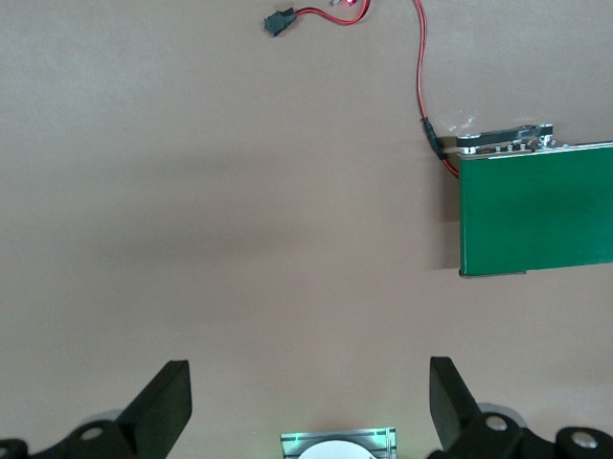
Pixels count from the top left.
Measured along the approach axis, the fingertips are short of the conveyor belt by 32.7cm.
The conveyor belt is positioned to the gripper's right.
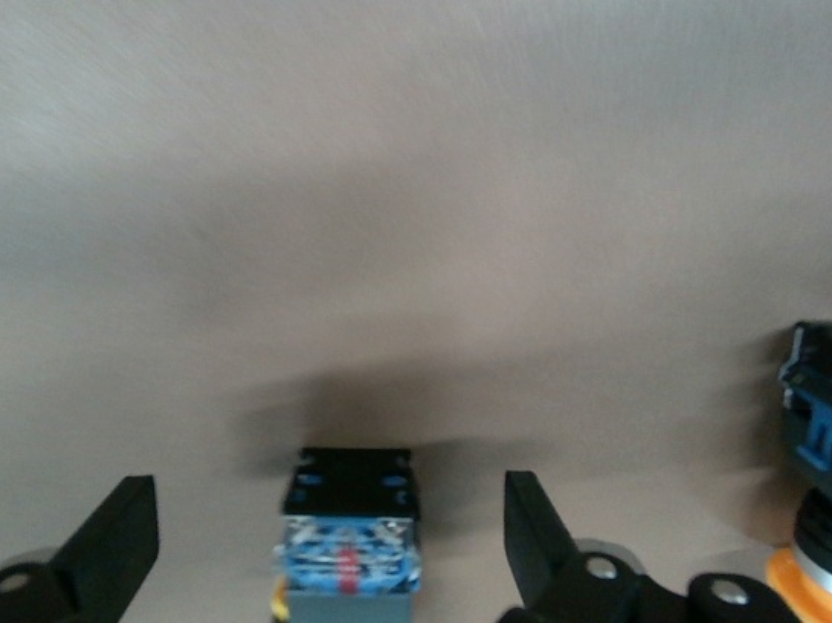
The yellow-capped button near [823, 501] is positioned to the gripper's right.
